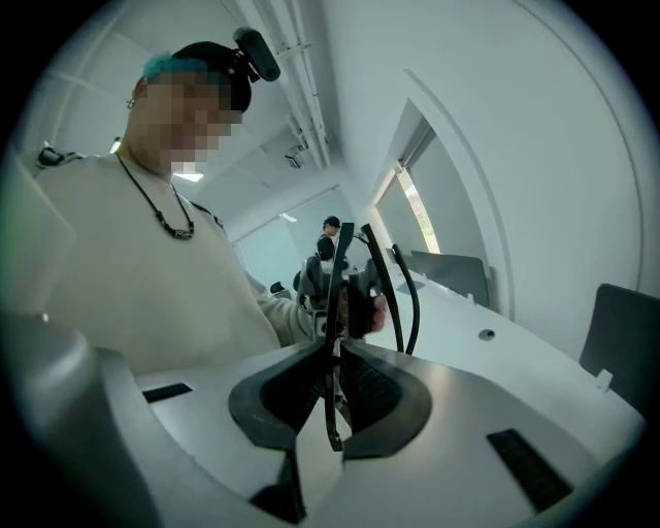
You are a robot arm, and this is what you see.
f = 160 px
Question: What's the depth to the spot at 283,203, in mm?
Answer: 2764 mm

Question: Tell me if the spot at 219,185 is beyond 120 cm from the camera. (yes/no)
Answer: yes

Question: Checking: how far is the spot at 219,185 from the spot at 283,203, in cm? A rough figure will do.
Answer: 159 cm

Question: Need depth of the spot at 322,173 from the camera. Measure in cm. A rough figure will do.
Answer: 264 cm

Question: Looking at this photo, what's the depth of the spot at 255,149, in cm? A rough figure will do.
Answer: 245 cm

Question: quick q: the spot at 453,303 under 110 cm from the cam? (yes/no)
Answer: yes

